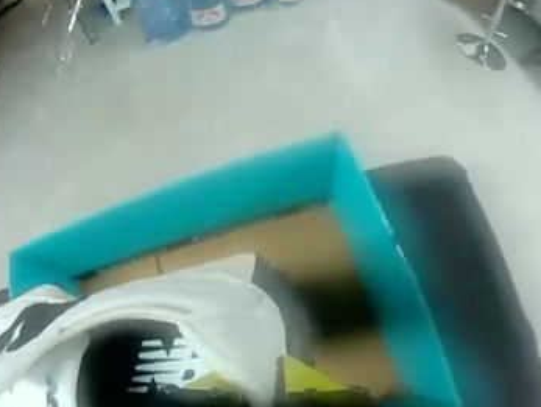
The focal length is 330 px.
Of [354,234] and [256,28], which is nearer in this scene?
[354,234]

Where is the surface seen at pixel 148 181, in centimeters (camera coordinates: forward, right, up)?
(143.2, -55.2, 10.7)

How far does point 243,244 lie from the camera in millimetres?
439

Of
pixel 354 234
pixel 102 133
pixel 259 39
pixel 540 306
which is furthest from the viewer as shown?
pixel 259 39

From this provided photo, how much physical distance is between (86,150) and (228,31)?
109.9cm

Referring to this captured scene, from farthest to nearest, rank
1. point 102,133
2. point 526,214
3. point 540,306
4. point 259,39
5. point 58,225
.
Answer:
point 259,39 → point 102,133 → point 58,225 → point 526,214 → point 540,306

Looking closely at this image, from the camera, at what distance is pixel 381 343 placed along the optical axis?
0.362m

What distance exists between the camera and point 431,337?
238 millimetres

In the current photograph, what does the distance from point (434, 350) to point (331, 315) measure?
0.539 feet

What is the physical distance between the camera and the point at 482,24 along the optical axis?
186.8 centimetres

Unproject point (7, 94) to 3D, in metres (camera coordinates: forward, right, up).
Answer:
(1.965, -2.154, 0.972)

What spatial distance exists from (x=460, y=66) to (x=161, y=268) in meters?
2.017

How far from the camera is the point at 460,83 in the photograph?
158.1 cm

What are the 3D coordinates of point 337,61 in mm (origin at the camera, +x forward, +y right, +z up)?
(1678, 365, 789)

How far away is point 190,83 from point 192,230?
148.0 cm

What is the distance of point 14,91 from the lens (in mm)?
1954

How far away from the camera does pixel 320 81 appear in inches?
63.44

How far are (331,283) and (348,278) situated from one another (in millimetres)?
23

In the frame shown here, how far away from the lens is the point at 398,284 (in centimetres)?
28.5

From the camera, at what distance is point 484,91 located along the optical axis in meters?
1.550

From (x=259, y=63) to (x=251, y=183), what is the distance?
60.73 inches

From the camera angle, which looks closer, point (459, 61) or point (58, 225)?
point (58, 225)

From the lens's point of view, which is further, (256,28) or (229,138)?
(256,28)
